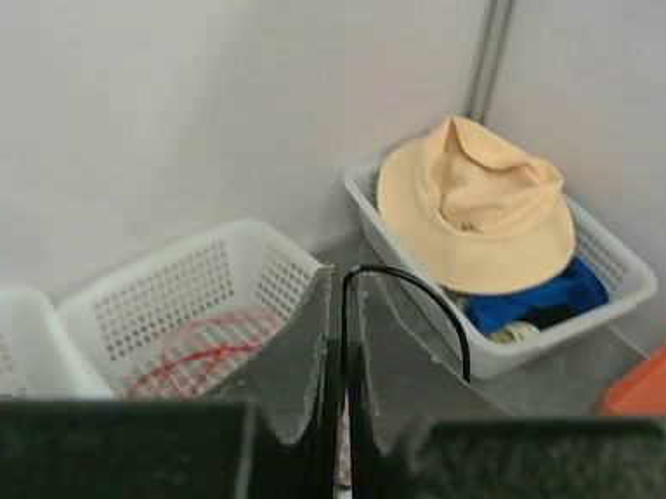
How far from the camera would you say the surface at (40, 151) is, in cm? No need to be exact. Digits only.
64
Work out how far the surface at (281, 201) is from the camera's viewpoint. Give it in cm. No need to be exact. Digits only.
87
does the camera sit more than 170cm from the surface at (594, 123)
no
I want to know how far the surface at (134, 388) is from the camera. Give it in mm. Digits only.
744
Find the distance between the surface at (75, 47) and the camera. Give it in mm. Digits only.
594
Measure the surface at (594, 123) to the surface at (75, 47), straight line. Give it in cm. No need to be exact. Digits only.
60
